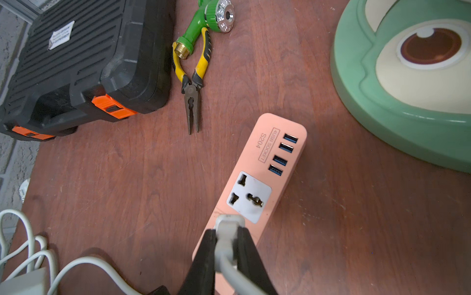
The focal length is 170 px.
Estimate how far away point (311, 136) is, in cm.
18.1
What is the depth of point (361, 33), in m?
0.166
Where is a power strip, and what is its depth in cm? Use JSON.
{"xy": [255, 185], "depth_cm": 15.5}
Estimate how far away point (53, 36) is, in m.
0.321
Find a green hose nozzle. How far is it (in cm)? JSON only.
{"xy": [213, 15], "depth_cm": 24.4}
